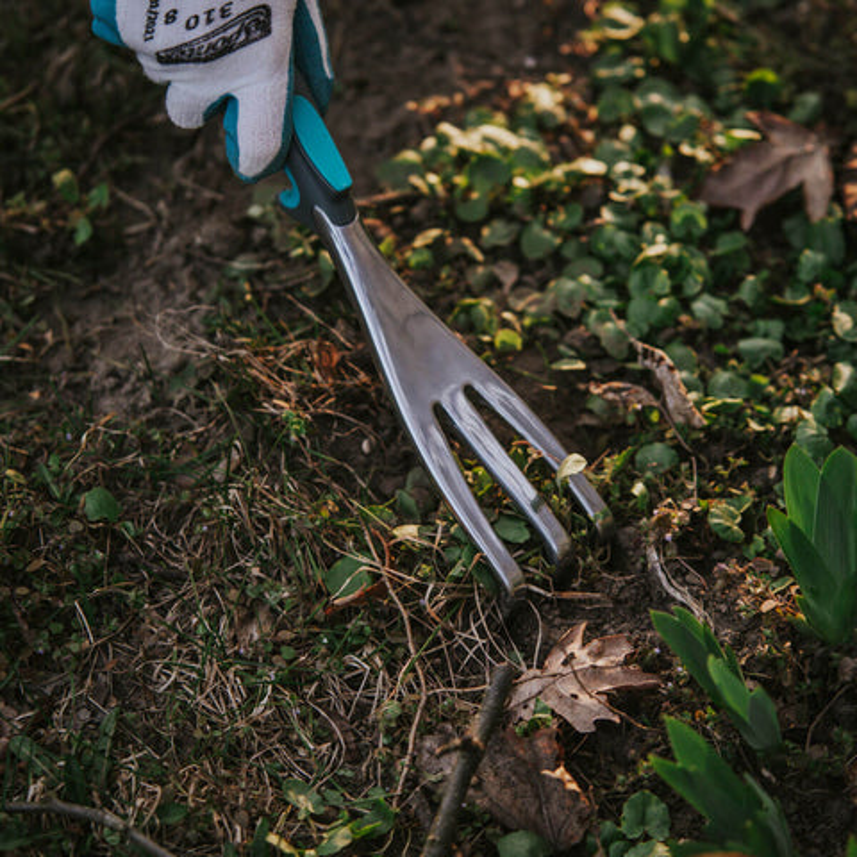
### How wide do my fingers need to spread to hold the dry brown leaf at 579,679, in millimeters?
About 41 mm across.

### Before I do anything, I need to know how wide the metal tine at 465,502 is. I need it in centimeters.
1.1 cm or so.

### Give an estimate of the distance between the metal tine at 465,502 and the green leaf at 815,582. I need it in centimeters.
Around 14.6 cm.

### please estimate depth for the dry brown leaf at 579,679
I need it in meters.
0.514 m or so.

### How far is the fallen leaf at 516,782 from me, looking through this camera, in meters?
Its depth is about 0.498 m.

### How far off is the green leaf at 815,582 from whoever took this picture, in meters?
Roughly 0.477 m.

